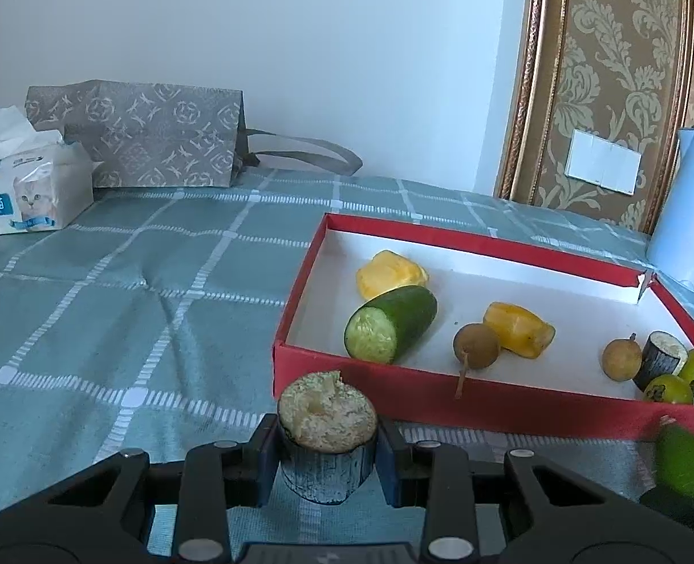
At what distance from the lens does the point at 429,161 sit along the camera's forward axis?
76.9cm

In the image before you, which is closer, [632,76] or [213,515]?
[213,515]

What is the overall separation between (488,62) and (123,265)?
70.1 cm

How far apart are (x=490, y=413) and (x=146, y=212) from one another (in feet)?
1.221

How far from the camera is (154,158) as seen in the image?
1.460ft

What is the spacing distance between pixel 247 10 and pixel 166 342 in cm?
66.3

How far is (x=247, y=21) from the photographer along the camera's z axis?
0.642m

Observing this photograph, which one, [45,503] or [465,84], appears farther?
[465,84]

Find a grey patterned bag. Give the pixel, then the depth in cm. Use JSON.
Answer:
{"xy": [143, 133], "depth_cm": 43.7}

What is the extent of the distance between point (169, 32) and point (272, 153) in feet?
1.103

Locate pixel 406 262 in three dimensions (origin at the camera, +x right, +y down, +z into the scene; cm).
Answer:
(4.0, -1.3, 28.3)

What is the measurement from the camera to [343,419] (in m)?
0.128

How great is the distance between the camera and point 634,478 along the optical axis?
6.71 inches

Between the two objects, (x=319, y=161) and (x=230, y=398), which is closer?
(x=230, y=398)

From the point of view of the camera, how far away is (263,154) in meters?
0.654

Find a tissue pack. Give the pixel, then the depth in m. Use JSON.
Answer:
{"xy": [23, 193], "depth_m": 0.315}

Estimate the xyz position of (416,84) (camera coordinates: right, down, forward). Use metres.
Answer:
(0.126, -0.356, 0.705)

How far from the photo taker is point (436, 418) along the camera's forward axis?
0.191 metres

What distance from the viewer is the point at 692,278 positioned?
451mm
